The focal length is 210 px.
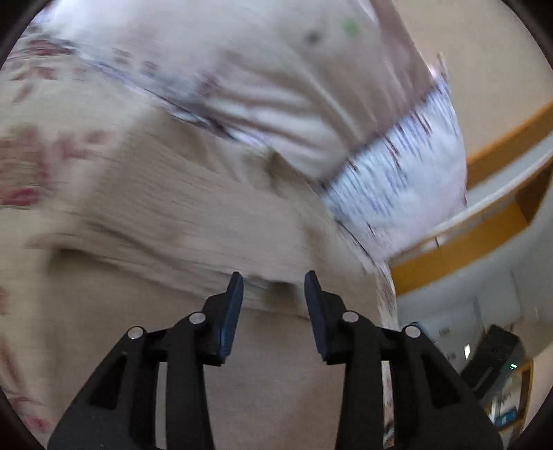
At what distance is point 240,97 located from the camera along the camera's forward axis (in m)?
0.182

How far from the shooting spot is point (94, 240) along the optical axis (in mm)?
96

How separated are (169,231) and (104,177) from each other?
0.067 metres

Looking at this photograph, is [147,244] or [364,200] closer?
[147,244]

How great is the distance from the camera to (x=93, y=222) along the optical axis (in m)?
0.099

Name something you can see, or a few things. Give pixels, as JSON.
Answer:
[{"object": "wooden ledge", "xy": [484, 215]}, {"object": "beige cable-knit sweater", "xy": [166, 221]}, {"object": "floral bedspread", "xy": [31, 166]}]

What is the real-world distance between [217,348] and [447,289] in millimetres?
2457

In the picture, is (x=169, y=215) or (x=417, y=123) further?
(x=417, y=123)

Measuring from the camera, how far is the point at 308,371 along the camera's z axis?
0.652 ft

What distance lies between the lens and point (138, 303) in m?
0.105

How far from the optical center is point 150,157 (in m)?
0.154

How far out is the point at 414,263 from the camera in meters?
1.466

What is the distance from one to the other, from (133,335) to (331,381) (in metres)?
0.262

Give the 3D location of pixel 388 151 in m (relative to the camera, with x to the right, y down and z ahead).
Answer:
(0.200, -0.135, 0.323)

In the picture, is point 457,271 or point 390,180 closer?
point 390,180

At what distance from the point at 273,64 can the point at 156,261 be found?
19.5 cm

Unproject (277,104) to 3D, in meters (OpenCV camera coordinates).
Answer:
(0.002, -0.129, 0.198)

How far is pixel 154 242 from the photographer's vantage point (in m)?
0.133
